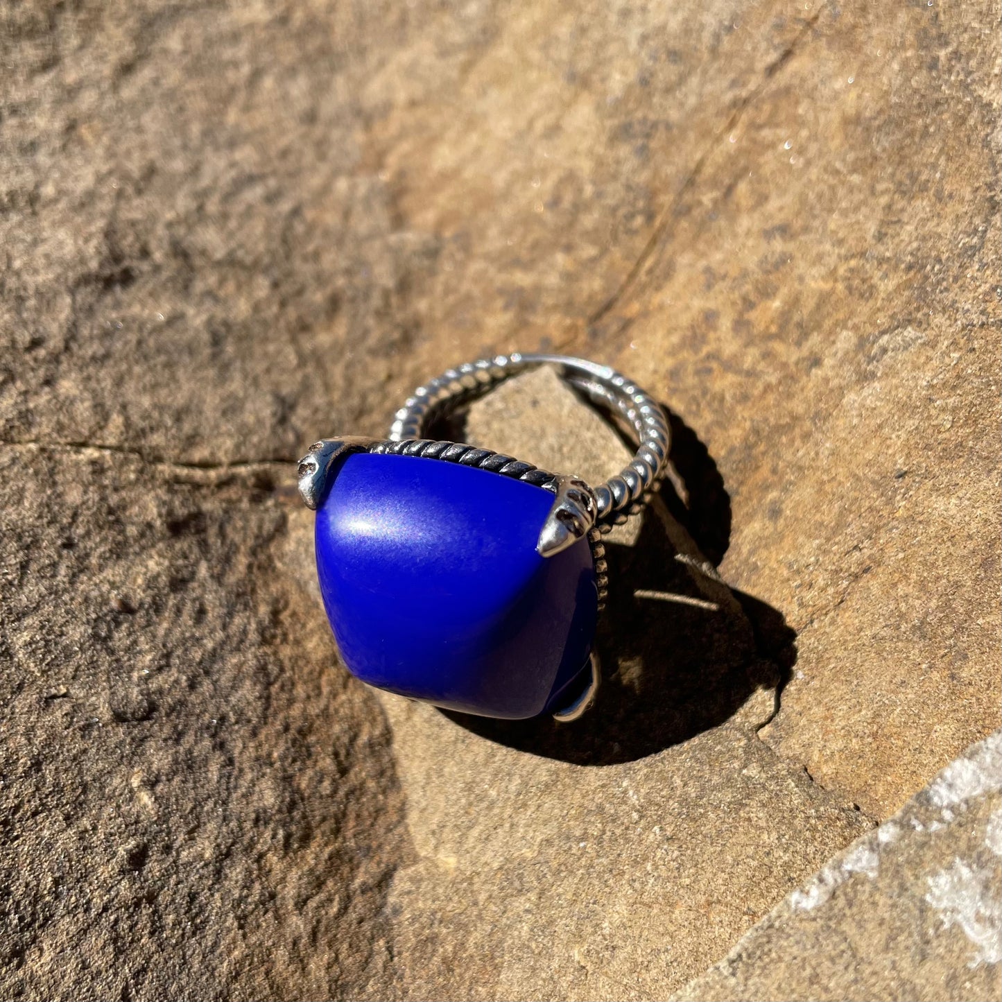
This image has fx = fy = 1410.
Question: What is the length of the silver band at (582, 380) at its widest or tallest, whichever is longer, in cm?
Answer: 2.1 cm

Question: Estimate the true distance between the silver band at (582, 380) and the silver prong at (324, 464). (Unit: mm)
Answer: 29 mm

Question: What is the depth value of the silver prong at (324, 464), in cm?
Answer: 9.7 cm

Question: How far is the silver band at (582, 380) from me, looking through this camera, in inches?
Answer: 4.6 in

